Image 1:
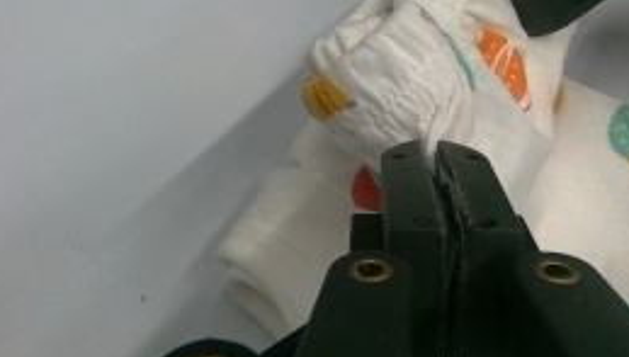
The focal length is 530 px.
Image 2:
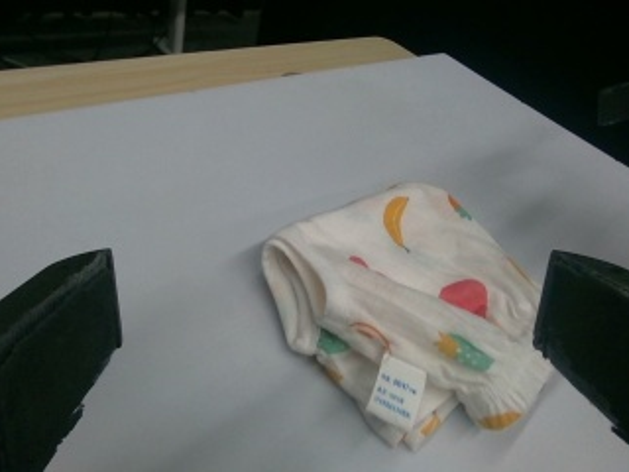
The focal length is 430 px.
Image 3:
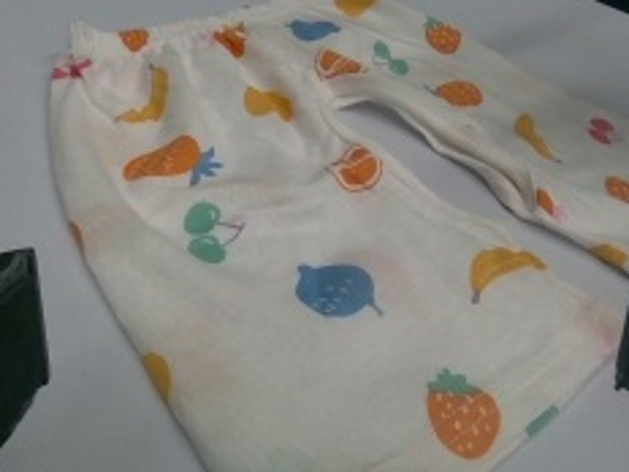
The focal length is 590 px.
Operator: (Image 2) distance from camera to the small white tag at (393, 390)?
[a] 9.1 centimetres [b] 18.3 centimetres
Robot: b
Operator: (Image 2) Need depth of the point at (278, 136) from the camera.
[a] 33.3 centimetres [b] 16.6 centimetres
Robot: a
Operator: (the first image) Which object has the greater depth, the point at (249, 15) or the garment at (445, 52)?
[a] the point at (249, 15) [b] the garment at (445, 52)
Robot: a
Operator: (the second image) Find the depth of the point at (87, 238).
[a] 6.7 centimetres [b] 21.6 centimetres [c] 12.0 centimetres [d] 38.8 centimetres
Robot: b
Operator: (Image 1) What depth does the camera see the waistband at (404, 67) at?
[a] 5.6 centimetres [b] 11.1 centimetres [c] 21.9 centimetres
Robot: b
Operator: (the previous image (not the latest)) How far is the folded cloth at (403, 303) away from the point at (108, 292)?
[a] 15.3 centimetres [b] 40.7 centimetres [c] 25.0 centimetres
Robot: a
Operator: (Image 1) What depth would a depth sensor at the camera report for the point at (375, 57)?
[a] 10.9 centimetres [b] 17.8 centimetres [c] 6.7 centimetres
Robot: a
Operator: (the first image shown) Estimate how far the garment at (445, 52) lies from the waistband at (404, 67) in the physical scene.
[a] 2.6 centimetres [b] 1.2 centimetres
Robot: b
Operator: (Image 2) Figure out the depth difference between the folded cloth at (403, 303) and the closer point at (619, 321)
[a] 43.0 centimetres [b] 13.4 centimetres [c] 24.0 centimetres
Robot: b
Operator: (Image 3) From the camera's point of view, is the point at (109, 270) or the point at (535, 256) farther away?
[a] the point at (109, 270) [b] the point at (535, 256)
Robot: b
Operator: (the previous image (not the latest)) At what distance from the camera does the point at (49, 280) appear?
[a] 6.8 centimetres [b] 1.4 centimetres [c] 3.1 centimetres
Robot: a
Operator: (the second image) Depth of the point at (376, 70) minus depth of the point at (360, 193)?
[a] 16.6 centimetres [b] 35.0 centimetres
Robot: a
